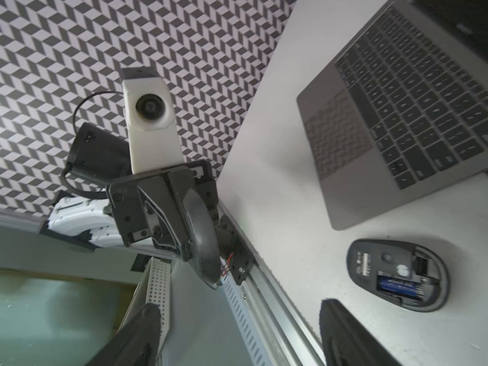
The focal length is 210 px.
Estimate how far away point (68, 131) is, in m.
0.54
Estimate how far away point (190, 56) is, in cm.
58.2
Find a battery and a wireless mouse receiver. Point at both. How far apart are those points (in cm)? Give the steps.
Battery: at (400, 287), depth ≈ 20.0 cm
Wireless mouse receiver: at (396, 269), depth ≈ 20.3 cm
Offset in the image plane ≈ 1.5 cm
Depth offset = 20.3 − 20.0 = 0.3 cm
Total distance = √(offset in the image plane² + depth offset²) = √(1.5² + 0.3²) = 1.5 cm
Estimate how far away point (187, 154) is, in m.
0.69
